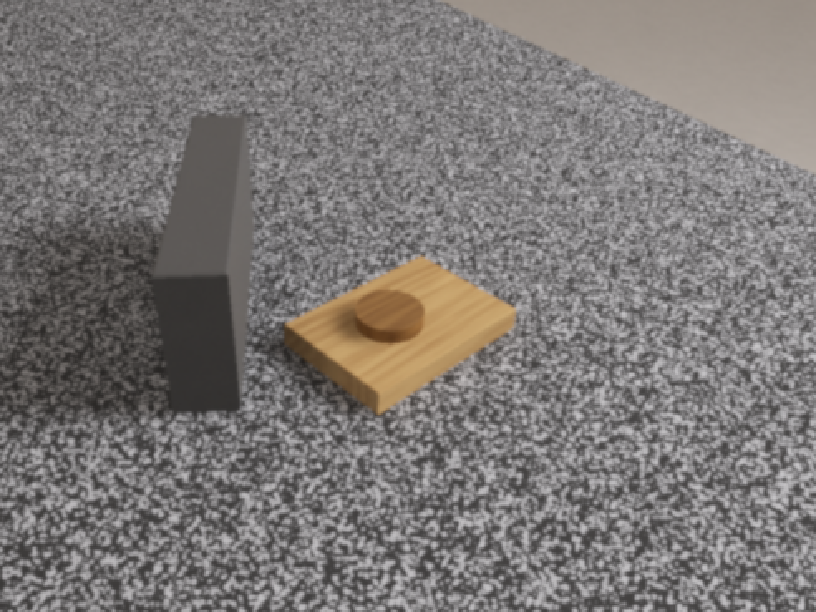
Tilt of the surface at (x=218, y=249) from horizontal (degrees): 0°
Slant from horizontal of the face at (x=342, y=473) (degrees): 0°
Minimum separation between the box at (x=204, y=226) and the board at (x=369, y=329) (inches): 0.6 in
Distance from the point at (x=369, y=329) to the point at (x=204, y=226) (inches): 3.1 in
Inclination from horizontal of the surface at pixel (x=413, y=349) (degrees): 1°
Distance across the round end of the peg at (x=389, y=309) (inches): 1.2 in
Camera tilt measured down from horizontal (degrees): 36°
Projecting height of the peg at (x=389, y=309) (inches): 0.3 in
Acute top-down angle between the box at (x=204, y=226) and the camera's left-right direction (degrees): 83°
